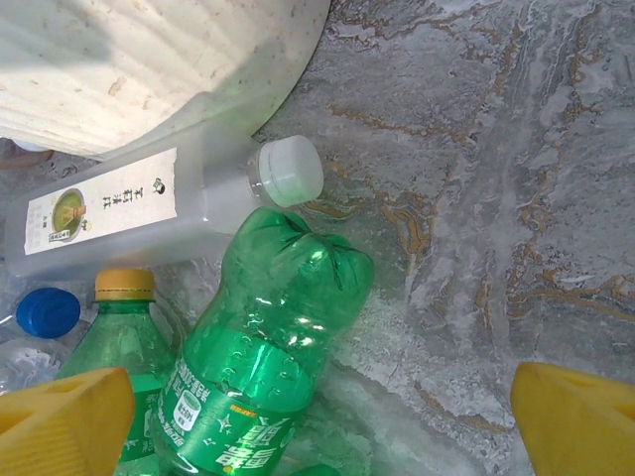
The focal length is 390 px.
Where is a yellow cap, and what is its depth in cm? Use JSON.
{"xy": [115, 285], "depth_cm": 20.5}
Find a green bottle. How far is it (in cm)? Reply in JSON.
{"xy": [294, 288], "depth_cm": 14.4}
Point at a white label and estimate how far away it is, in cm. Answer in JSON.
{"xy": [129, 197], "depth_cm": 18.6}
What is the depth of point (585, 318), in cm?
14.4
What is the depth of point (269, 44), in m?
0.189
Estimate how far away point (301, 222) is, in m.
0.165
